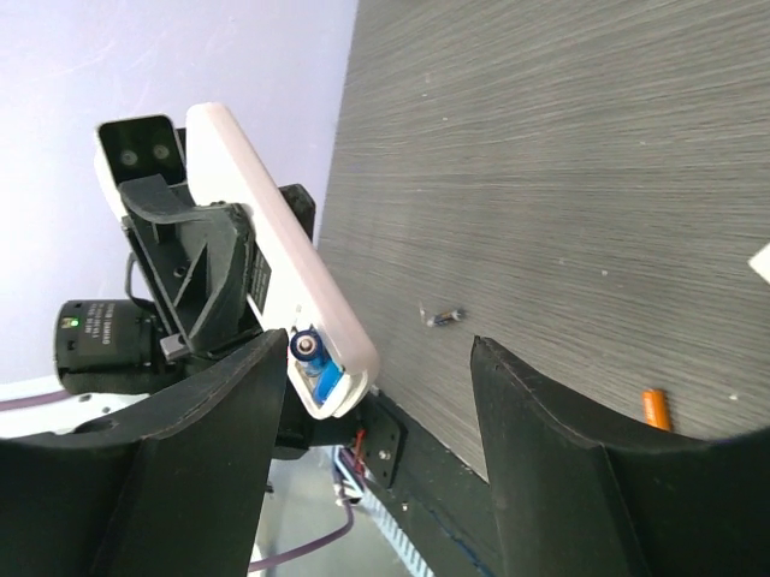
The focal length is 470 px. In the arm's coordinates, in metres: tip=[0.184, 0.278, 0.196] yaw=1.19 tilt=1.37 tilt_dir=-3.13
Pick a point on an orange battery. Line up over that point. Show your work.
Orange battery: pixel (653, 397)
Spot straight below the gripper: (702, 370)
Error right in the picture ≈ -0.022 m
Error up in the picture ≈ -0.013 m
Picture right, in the arm's axes = (cos(yaw), sin(yaw)) = (cos(1.19), sin(1.19)) = (0.372, 0.928)
Picture up, in the arm's axes = (-sin(yaw), cos(yaw)) = (-0.928, 0.372)
Move = error right × picture right + error up × picture up = -0.022 × (0.372, 0.928) + (-0.013) × (-0.928, 0.372) = (0.004, -0.025) m
Goal = tip + move = (0.184, 0.278) + (0.004, -0.025) = (0.188, 0.253) m
Distance to move = √(0.004² + (-0.025)²) = 0.025 m
Lined up to begin with (within 0.02 m)? 0.025 ≥ 0.02, so no
